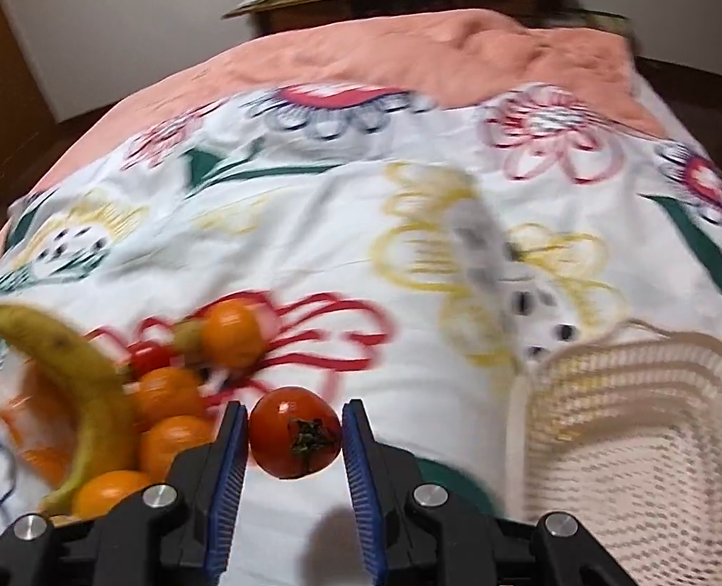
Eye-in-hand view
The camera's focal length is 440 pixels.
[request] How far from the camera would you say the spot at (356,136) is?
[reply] 18.0 inches
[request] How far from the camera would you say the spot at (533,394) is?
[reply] 9.1 inches
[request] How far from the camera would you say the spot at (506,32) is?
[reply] 36.8 inches
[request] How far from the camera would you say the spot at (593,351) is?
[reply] 9.4 inches
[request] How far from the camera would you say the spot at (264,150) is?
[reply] 18.1 inches
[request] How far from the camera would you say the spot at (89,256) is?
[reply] 13.2 inches
